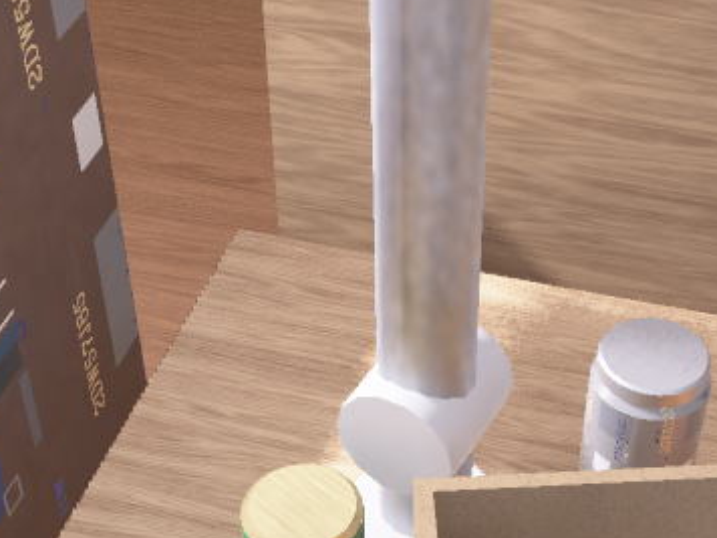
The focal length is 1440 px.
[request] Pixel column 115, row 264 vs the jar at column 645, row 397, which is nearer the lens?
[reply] The jar at column 645, row 397.
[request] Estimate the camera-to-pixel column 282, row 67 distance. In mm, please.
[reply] 1182 millimeters.
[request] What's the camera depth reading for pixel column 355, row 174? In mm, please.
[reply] 1229 millimeters.
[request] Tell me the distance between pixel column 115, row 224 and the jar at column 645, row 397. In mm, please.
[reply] 521 millimeters.
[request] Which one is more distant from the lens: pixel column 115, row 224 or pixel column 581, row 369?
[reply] Pixel column 115, row 224.
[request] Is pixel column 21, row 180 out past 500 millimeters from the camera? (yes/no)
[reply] Yes.
